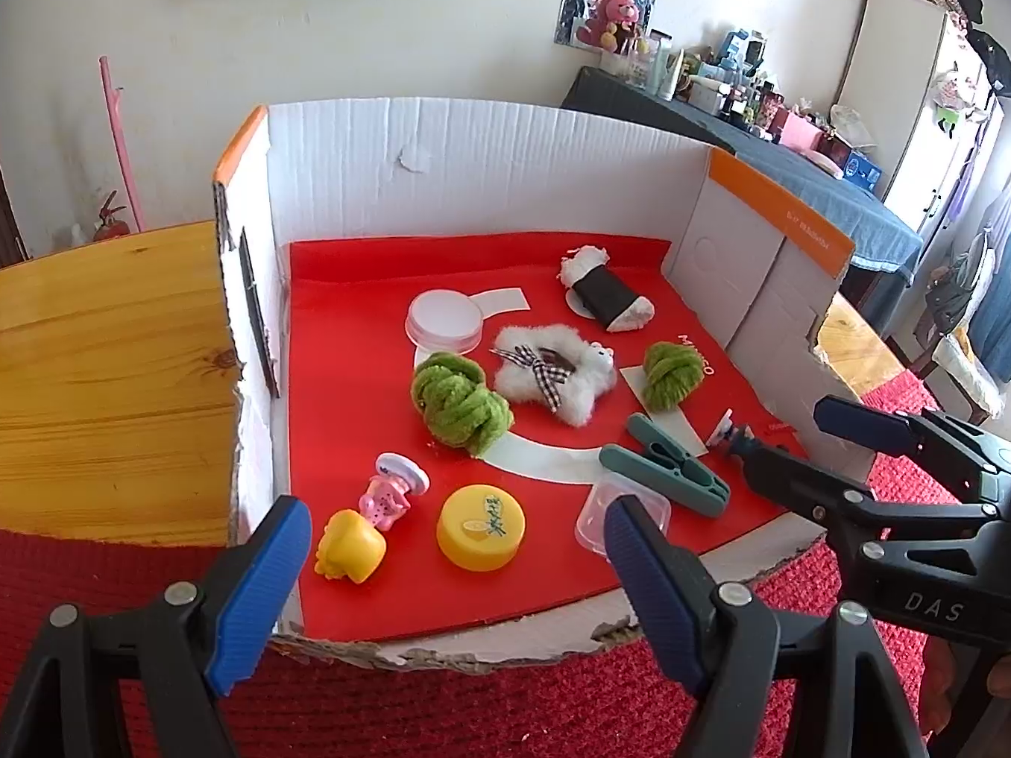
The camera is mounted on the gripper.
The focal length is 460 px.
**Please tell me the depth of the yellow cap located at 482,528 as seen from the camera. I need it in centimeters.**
14.6 centimeters

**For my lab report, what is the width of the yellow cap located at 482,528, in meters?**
0.028 meters

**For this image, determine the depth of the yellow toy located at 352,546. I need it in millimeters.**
132 millimeters

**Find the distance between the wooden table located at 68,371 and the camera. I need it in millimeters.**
193 millimeters

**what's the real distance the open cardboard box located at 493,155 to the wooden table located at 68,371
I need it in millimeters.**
272 millimeters

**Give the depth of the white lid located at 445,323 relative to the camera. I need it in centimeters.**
22.6 centimeters

